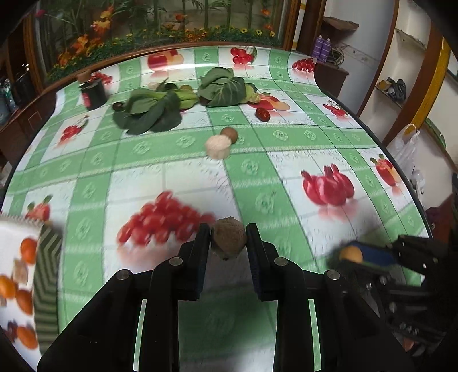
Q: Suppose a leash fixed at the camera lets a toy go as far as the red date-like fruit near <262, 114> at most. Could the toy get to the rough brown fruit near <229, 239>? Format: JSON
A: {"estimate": "yes"}
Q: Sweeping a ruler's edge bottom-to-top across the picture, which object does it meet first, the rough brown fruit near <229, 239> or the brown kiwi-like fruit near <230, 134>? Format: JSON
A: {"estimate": "the rough brown fruit"}
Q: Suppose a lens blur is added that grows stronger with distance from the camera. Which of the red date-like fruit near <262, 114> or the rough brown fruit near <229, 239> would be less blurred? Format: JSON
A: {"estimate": "the rough brown fruit"}
